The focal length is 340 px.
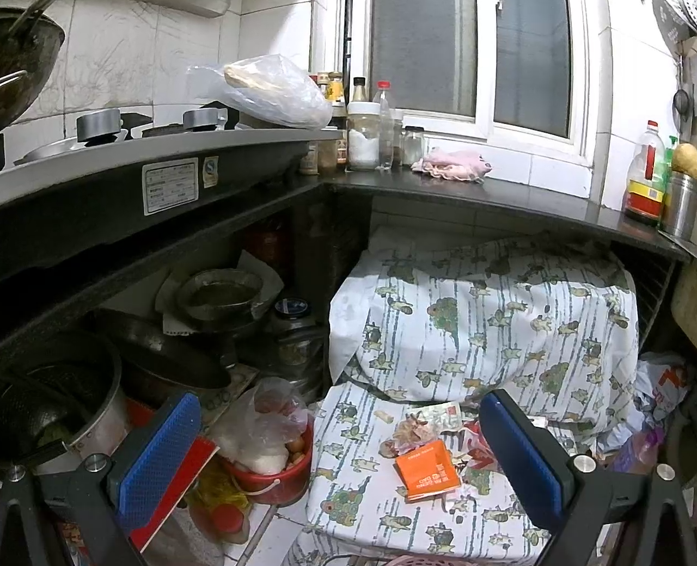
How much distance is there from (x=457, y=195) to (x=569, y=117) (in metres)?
0.68

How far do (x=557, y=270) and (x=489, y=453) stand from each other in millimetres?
401

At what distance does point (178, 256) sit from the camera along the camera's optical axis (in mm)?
282

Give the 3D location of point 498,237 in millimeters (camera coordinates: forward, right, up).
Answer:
(851, 412, 127)

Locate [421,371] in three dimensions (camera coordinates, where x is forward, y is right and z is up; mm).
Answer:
(670, 152, -184)

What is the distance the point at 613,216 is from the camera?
1.939ft

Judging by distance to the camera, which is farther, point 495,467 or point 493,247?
point 493,247

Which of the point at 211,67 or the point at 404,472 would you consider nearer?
the point at 211,67

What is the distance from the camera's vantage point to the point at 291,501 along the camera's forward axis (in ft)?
2.30

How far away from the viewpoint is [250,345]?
28.19 inches

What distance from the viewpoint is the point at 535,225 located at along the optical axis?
2.644ft

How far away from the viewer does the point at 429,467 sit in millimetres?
507

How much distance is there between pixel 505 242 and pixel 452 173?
0.760 feet

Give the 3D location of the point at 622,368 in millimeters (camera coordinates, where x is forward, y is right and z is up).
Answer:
(515, 580, -174)

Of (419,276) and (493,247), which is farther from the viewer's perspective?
(493,247)

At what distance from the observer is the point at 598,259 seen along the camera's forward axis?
2.125 ft

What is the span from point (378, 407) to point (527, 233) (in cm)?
60.2

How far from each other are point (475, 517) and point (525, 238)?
0.68m

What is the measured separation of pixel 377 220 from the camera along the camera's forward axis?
95.0 centimetres

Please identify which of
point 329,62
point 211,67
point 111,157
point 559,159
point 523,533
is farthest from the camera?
point 329,62

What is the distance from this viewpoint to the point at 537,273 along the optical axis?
0.63 metres

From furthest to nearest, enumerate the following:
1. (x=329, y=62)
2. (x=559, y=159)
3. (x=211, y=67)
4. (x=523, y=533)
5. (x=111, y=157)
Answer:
(x=329, y=62), (x=559, y=159), (x=523, y=533), (x=211, y=67), (x=111, y=157)

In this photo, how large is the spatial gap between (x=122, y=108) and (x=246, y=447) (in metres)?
0.79
